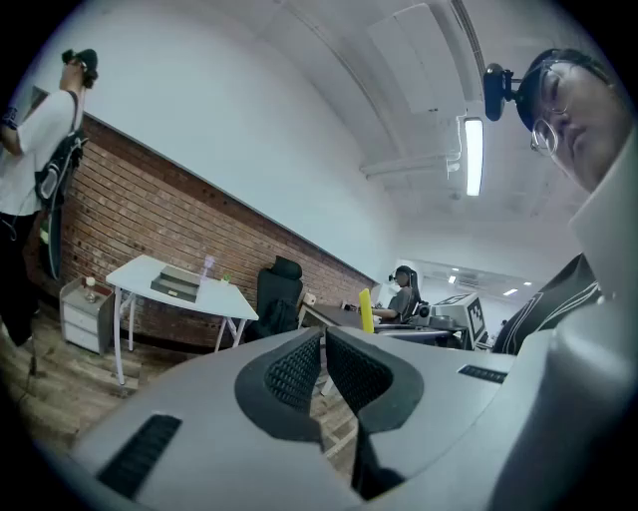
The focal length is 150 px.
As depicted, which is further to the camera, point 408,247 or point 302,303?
point 408,247

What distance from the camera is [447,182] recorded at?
1.79m

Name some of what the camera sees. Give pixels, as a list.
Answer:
- box (177,284)

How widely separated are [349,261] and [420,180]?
1.78 meters

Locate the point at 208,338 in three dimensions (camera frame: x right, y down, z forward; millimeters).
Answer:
(-986, 747, 1059)

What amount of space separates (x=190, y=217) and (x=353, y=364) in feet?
4.33

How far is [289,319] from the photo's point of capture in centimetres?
122.3

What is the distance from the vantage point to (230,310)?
0.70 metres

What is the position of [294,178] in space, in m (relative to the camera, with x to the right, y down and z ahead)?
(-0.233, -0.711, 1.294)

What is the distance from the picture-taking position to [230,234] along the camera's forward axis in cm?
112.8

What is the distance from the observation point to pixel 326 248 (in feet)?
5.62

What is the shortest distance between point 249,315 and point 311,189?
1252 mm

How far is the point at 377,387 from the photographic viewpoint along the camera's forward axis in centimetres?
5.5

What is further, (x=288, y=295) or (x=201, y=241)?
(x=288, y=295)

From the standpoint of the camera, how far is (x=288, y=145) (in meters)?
1.19

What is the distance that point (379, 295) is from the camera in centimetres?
289.5

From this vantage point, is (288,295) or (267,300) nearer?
(267,300)

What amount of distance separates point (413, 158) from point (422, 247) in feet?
6.25
